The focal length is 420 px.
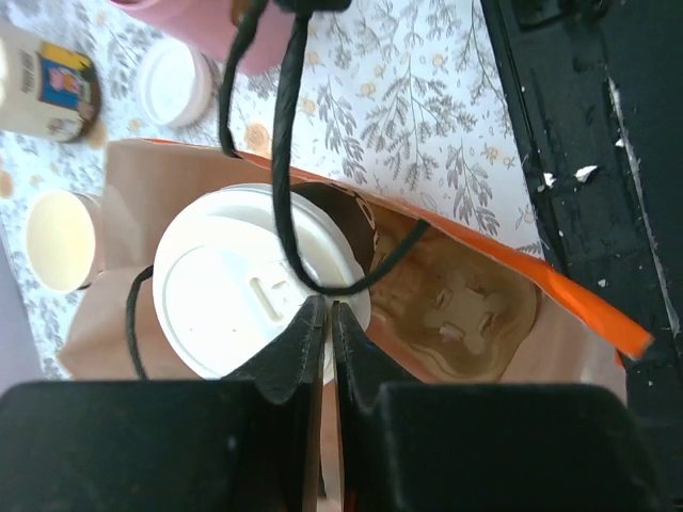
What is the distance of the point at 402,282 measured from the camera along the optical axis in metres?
0.362

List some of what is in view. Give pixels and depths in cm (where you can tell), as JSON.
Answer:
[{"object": "orange paper bag", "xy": [582, 309]}, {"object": "takeout coffee", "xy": [240, 300], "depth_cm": 15.7}, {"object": "cardboard cup carrier", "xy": [459, 309], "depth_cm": 35.8}]

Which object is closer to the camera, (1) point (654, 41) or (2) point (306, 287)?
(2) point (306, 287)

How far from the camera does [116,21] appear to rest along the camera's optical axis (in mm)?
499

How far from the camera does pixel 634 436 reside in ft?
0.101

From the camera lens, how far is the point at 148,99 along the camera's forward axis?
18.52 inches

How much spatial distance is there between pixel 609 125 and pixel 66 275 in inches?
18.23

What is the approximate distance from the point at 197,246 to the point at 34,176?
580mm

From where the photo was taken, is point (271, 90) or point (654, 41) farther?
point (271, 90)

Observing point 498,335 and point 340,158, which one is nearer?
point 498,335

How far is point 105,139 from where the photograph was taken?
1.727 feet

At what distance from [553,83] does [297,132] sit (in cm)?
23.5

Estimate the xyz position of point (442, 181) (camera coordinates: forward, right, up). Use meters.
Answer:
(0.381, 0.099, 0.071)

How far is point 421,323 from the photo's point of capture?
36.0 cm

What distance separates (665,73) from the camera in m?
0.312

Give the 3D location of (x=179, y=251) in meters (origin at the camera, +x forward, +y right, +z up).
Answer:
(0.157, -0.057, 0.003)

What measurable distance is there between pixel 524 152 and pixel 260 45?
258 mm

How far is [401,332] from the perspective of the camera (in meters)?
0.353
